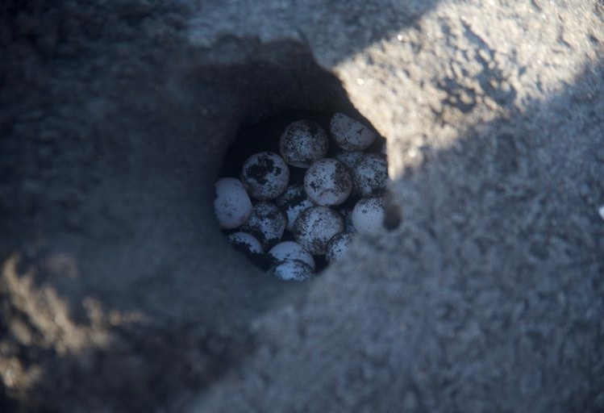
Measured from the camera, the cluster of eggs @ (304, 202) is 24.5 inches away.
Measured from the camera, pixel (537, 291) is 17.8 inches away.
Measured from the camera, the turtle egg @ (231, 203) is 22.4 inches away.
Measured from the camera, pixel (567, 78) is 19.3 inches away.
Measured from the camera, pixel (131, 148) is 18.3 inches away.
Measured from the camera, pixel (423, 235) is 17.4 inches away.
